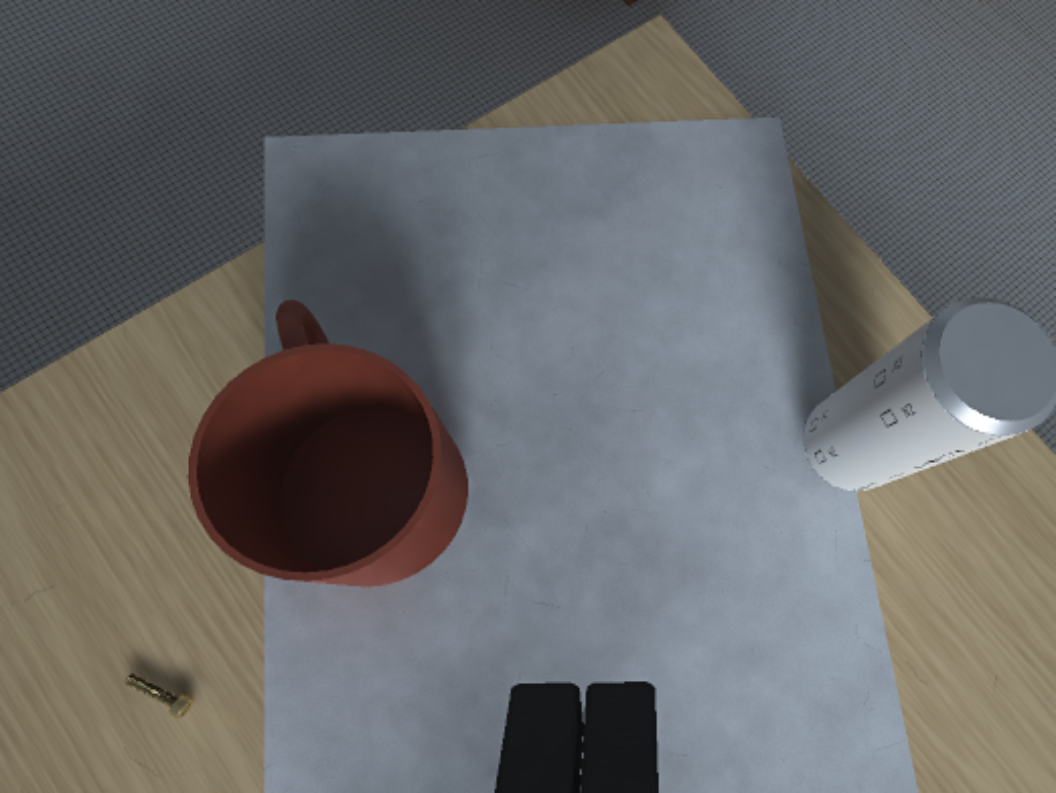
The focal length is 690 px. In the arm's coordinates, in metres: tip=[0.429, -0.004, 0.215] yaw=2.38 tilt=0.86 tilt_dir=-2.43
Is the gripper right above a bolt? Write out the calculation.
Bolt: pixel (163, 696)
Where the gripper would land if lowered vertically: (564, 633)
Error right in the picture ≈ -0.177 m
Error up in the picture ≈ -0.023 m
Picture right, in the arm's axes = (cos(yaw), sin(yaw)) = (cos(2.38), sin(2.38)) = (-0.724, 0.690)
Picture up, in the arm's axes = (-sin(yaw), cos(yaw)) = (-0.690, -0.724)
Move = error right × picture right + error up × picture up = -0.177 × (-0.724, 0.690) + (-0.023) × (-0.690, -0.724) = (0.144, -0.105) m
Goal = tip + move = (0.429, -0.004) + (0.144, -0.105) = (0.573, -0.109) m
Distance to move = √(0.144² + (-0.105)²) = 0.178 m
Lined up (within 0.02 m)? 0.178 ≥ 0.02, so no
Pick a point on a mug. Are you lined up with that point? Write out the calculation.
Mug: pixel (327, 465)
Where the gripper would land if lowered vertically: (564, 633)
Error right in the picture ≈ -0.117 m
Error up in the picture ≈ 0.082 m
Picture right, in the arm's axes = (cos(yaw), sin(yaw)) = (cos(2.38), sin(2.38)) = (-0.724, 0.690)
Picture up, in the arm's axes = (-sin(yaw), cos(yaw)) = (-0.690, -0.724)
Move = error right × picture right + error up × picture up = -0.117 × (-0.724, 0.690) + 0.082 × (-0.690, -0.724) = (0.028, -0.140) m
Goal = tip + move = (0.429, -0.004) + (0.028, -0.140) = (0.457, -0.144) m
Distance to move = √(0.028² + (-0.140)²) = 0.143 m
Lined up (within 0.02 m)? 0.143 ≥ 0.02, so no
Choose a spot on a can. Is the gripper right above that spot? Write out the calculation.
Can: pixel (937, 396)
Where the gripper would land if lowered vertically: (564, 633)
Error right in the picture ≈ 0.129 m
Error up in the picture ≈ 0.085 m
Picture right, in the arm's axes = (cos(yaw), sin(yaw)) = (cos(2.38), sin(2.38)) = (-0.724, 0.690)
Picture up, in the arm's axes = (-sin(yaw), cos(yaw)) = (-0.690, -0.724)
Move = error right × picture right + error up × picture up = 0.129 × (-0.724, 0.690) + 0.085 × (-0.690, -0.724) = (-0.152, 0.027) m
Goal = tip + move = (0.429, -0.004) + (-0.152, 0.027) = (0.277, 0.023) m
Distance to move = √((-0.152)² + 0.027²) = 0.154 m
Lined up (within 0.02 m)? 0.154 ≥ 0.02, so no
